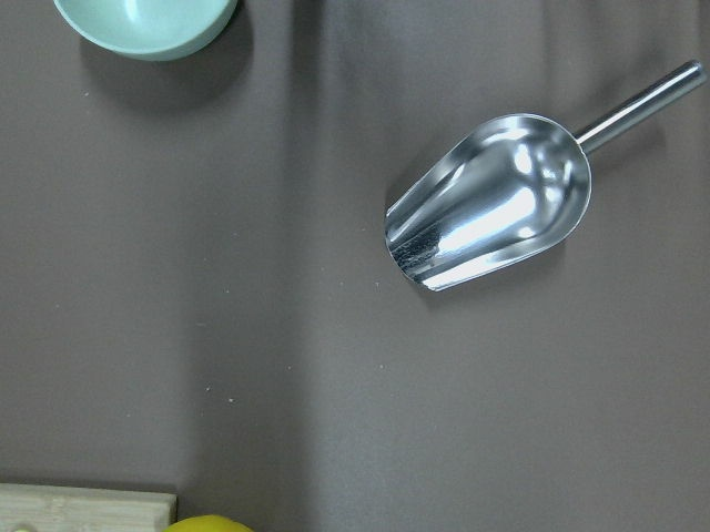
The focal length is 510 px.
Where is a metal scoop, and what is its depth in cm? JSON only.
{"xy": [506, 194], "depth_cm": 36.5}
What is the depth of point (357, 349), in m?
0.390
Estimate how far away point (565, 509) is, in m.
0.384
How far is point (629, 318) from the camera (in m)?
0.387
